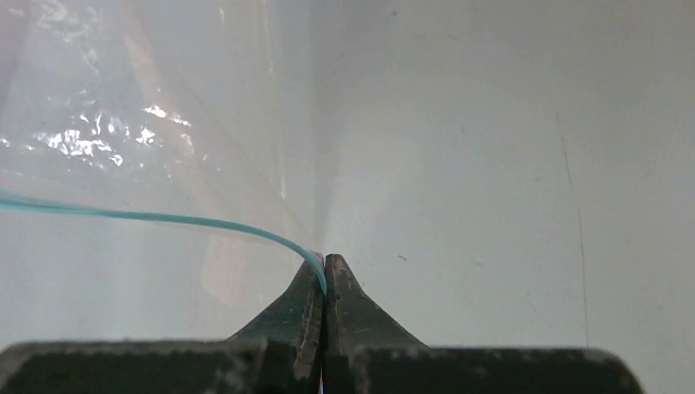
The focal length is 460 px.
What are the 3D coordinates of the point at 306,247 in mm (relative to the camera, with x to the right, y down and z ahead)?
(-34, 41, 372)

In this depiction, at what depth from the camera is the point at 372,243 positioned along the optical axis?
1.156 ft

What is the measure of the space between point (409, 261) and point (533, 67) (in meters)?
0.168

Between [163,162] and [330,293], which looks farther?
[163,162]

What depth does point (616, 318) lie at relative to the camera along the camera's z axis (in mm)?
283

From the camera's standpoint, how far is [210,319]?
0.385 m

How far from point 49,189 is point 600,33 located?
0.544m

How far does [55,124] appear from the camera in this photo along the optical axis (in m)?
0.513

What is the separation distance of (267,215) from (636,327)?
27.6cm

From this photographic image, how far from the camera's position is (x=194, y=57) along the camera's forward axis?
0.478 metres

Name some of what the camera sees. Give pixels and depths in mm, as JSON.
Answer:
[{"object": "crinkly bag", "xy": [85, 115], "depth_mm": 506}]

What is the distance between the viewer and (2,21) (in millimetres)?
557

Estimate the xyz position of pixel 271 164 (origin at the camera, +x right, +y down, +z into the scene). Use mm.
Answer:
(-68, -28, 406)

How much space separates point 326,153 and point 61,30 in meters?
0.405

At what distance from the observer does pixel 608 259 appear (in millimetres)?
294

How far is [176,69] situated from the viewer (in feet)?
1.585

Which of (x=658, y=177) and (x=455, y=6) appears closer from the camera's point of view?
(x=658, y=177)

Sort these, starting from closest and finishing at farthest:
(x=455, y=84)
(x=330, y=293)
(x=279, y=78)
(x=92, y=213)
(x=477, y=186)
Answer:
(x=330, y=293) < (x=477, y=186) < (x=455, y=84) < (x=279, y=78) < (x=92, y=213)
